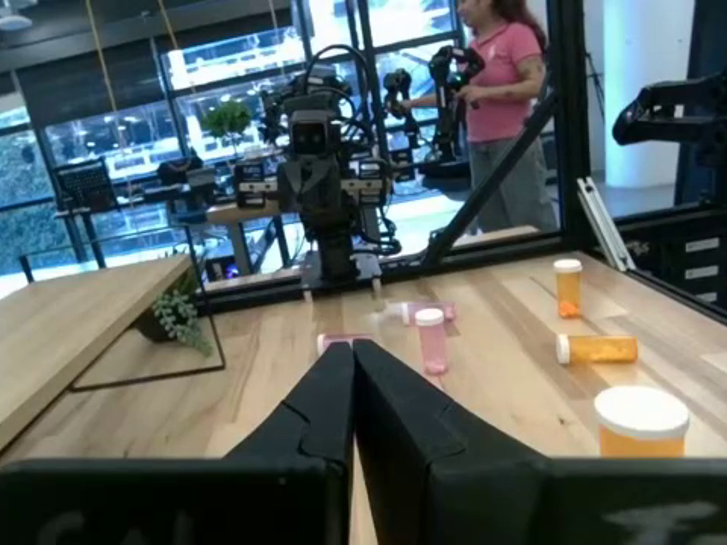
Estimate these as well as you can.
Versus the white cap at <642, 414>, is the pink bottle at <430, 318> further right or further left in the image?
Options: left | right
left
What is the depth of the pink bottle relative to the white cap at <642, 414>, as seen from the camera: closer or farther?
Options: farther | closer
farther
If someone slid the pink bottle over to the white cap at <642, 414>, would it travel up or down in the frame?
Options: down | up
down
